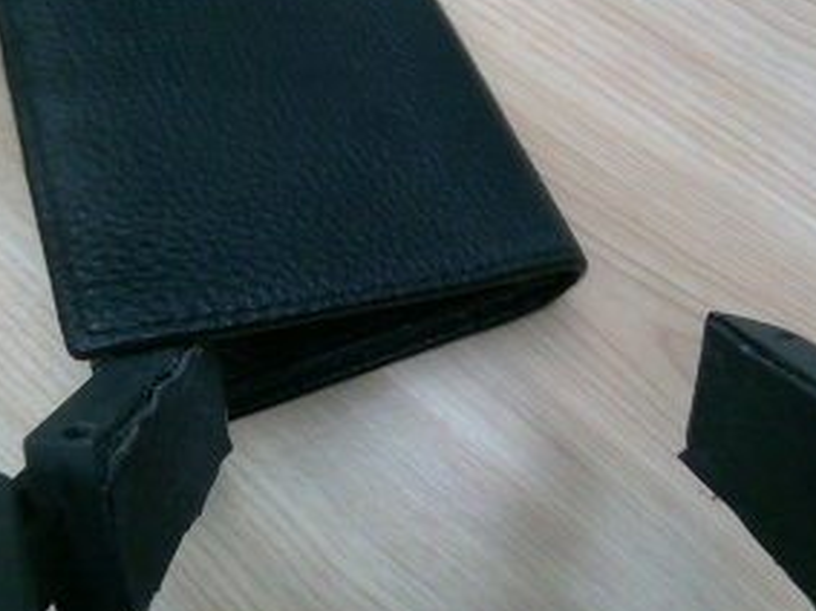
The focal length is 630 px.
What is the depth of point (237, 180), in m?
0.097
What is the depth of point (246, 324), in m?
0.088
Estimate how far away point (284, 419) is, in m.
0.120
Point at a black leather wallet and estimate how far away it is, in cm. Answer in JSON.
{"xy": [295, 208], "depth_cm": 11.4}
